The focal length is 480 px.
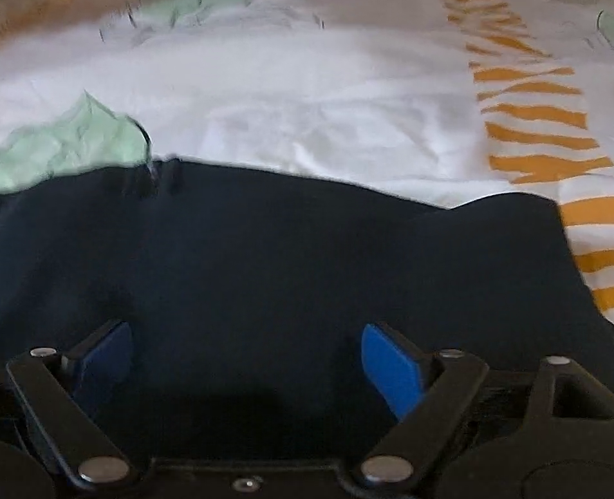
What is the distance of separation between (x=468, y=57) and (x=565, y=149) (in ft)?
0.551

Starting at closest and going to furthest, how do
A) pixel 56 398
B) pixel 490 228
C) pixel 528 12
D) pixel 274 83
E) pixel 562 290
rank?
pixel 56 398 → pixel 562 290 → pixel 490 228 → pixel 274 83 → pixel 528 12

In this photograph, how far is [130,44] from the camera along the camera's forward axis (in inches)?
21.84

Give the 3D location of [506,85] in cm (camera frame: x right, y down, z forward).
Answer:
(17.7, -13.8, 37.5)

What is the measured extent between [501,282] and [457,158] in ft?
0.420

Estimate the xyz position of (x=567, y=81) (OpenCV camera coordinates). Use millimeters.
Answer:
(237, -143, 364)

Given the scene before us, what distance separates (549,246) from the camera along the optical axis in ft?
0.723

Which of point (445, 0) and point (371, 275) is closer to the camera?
point (371, 275)

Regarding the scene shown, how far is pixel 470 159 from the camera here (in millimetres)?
310

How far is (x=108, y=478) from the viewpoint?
0.173 ft

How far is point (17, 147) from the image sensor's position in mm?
416

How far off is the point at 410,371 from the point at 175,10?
0.705m

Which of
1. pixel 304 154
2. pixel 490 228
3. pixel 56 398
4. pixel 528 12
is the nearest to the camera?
pixel 56 398

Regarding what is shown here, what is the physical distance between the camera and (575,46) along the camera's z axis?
0.458 m

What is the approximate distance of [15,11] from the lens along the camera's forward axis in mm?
824

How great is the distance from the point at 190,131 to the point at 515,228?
0.892 ft

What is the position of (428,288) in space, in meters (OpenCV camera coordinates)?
(0.056, 0.018, 0.213)

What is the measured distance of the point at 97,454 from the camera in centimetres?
5.8

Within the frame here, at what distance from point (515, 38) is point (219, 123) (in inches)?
13.64

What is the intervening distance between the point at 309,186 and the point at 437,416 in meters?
0.200

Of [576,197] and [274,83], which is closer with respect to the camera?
[576,197]

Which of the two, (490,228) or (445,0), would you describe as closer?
(490,228)

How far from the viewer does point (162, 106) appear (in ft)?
1.416
